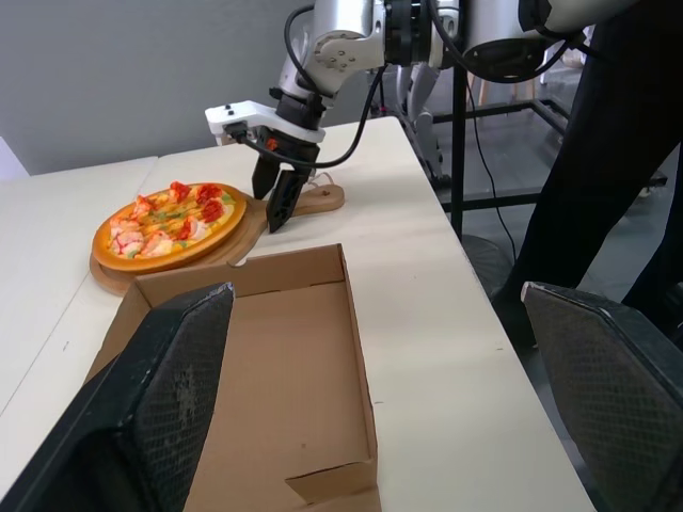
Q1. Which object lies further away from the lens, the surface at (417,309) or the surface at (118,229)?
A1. surface at (118,229)

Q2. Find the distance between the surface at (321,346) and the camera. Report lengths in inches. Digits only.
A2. 12.8

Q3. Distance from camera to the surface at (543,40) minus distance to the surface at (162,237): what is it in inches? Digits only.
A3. -4.7

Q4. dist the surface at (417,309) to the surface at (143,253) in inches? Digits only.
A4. 10.9

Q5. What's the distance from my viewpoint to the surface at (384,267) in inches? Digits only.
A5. 15.4

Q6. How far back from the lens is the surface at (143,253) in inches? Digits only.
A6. 16.6

